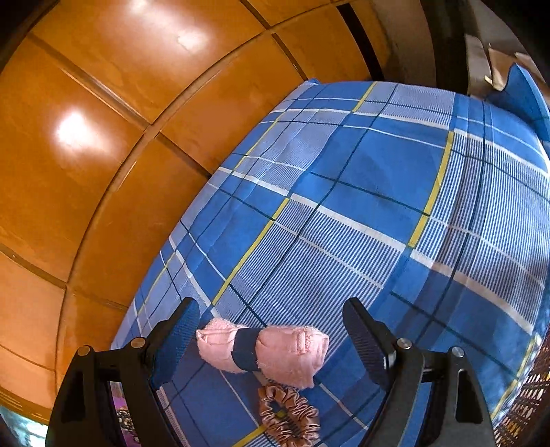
Is the spot at <270, 96> further back in the scene than the spot at <390, 176>?
yes
which one closer to camera, the spot at <250, 252> or the spot at <383, 300>?
Should be the spot at <383, 300>.
How far are the spot at <250, 252> and the spot at <270, 96> from each other?
approx 39.6 centimetres
Find the depth of the spot at <391, 370>.
Estimated at 5.6 centimetres.
Checking: how far is the spot at <391, 370> from the spot at <160, 314>?
About 35.3 centimetres.
So how far away from us is the spot at <125, 95> in this picture?
Close to 25.1 centimetres.
